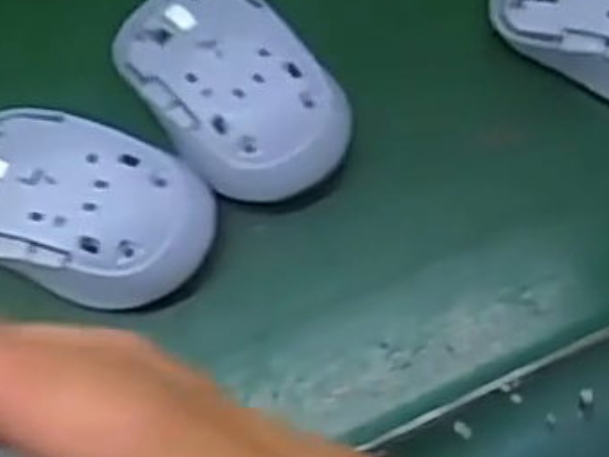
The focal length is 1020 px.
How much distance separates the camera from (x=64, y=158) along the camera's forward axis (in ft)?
1.221

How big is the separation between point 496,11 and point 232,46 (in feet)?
0.345

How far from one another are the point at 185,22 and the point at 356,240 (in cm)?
10.5

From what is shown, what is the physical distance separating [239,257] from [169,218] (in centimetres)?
3.9

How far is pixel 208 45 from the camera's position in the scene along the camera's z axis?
1.255 ft

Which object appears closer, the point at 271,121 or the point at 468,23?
the point at 271,121

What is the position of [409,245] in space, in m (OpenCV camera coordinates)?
(0.041, 0.007, 0.394)

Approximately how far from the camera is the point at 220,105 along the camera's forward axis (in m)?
0.374

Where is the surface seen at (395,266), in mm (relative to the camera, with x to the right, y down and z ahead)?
(35, 15, 392)

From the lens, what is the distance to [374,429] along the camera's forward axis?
361 millimetres

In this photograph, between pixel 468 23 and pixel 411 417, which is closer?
pixel 411 417

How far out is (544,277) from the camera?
372 millimetres

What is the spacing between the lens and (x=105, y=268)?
1.189ft

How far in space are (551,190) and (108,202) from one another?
6.47 inches

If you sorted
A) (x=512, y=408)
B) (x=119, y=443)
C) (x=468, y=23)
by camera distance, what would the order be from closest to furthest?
(x=119, y=443) → (x=512, y=408) → (x=468, y=23)

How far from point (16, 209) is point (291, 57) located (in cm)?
11.2

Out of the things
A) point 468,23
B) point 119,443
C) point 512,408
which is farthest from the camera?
point 468,23

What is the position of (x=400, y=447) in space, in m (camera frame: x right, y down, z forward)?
(0.034, 0.077, 0.357)

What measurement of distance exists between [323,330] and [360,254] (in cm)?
3.5

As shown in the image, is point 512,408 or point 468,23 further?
point 468,23

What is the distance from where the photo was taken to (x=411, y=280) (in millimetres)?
387

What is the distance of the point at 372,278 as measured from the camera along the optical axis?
39.1 centimetres

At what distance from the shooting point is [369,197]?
40.7 centimetres
